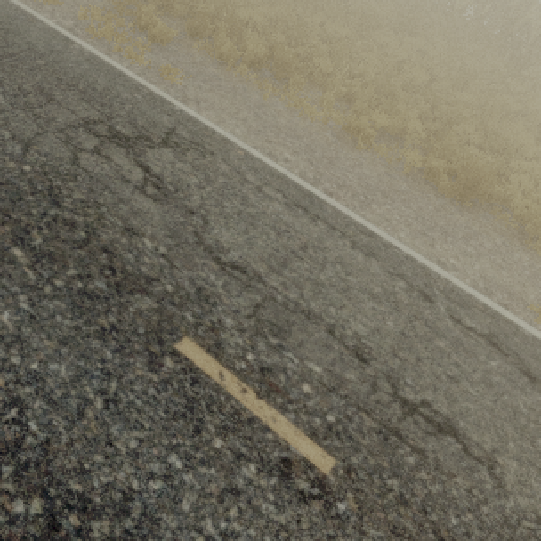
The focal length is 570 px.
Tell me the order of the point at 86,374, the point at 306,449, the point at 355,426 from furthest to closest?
the point at 355,426 > the point at 306,449 > the point at 86,374

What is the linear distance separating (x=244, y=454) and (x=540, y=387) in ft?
12.1

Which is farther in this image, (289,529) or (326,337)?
(326,337)

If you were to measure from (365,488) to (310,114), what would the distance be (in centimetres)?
686

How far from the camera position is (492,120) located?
1182cm

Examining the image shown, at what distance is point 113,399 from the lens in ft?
15.5

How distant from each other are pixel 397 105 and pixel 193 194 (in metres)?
5.99

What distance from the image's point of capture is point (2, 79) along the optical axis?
285 inches

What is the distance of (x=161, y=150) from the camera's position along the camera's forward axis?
743 cm

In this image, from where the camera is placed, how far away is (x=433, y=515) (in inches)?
204

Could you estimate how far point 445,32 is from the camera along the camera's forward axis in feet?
52.0

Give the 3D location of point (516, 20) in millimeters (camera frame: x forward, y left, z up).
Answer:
(17057, -7274, 7516)

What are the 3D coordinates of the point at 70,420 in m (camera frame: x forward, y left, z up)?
(4.48, 1.57, -1.14)

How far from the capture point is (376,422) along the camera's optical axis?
5.60 m

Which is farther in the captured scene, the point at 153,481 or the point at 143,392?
the point at 143,392

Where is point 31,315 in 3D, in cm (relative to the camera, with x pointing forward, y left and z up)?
(494, 213, -39)

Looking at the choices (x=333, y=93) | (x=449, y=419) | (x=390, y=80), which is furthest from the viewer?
(x=390, y=80)

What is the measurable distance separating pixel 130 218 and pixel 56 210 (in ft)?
2.71

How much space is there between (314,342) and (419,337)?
1.36m

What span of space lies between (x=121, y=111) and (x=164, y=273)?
318 centimetres

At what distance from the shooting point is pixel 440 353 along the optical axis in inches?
261

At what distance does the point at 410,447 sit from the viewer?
5560 mm

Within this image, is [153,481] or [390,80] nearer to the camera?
[153,481]
